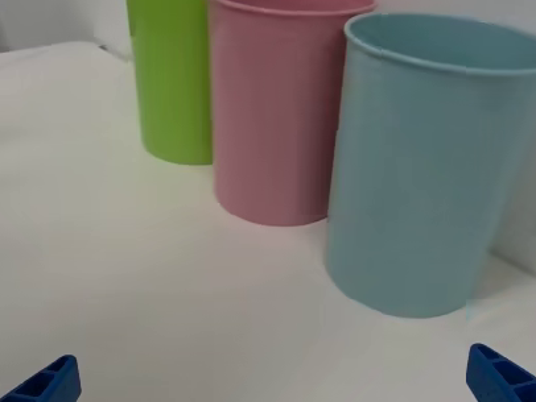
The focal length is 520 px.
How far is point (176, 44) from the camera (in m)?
0.57
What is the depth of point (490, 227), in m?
0.41
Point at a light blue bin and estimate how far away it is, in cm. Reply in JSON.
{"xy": [433, 189], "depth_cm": 37.9}
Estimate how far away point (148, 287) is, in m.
0.47
